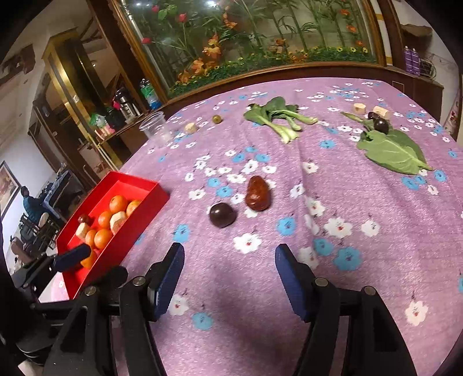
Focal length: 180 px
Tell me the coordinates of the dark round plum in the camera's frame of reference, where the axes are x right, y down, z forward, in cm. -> (-0.7, 1.6, 18.1)
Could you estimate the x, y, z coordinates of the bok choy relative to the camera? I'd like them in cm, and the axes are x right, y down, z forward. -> (10.0, -17.3, 32.7)
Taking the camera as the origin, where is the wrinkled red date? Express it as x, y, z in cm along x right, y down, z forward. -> (2.9, -0.7, 18.1)
